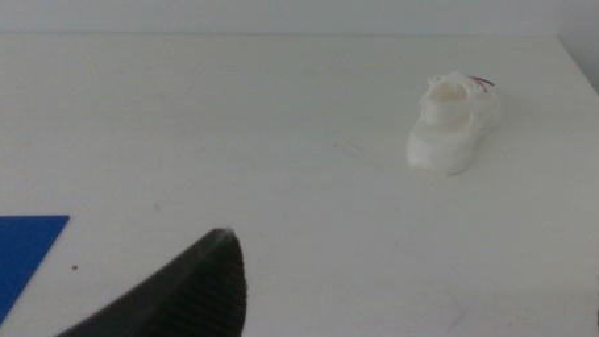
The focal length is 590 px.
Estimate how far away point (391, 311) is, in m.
0.307
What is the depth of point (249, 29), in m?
0.642
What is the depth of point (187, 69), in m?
0.566
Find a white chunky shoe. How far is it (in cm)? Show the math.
Position in the image: (461, 105)
Edge pixels: (439, 173), (470, 77)
Size in the image = √((470 − 439)² + (173 − 77)²) = 101 px
True size ≈ 7.5 cm
Depth = focal length × true size ÷ size in the image = 590 × 7.5 ÷ 101 = 43.8 cm
